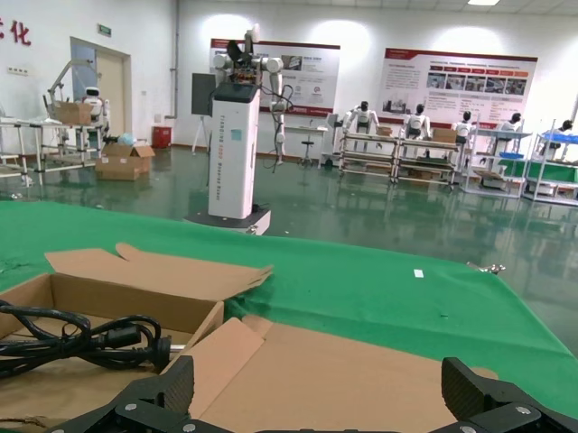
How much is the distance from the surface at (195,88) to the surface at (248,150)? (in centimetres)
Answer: Estimated: 484.2 centimetres.
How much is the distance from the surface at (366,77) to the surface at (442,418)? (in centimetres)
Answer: Estimated: 668.0 centimetres.
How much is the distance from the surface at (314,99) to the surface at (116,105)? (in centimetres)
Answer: Estimated: 352.8 centimetres.
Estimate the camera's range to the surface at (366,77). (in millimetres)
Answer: Looks like 6316 millimetres.
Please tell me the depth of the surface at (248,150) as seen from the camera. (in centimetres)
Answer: It's 253.2 centimetres away.
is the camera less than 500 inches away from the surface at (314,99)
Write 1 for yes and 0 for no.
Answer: 1
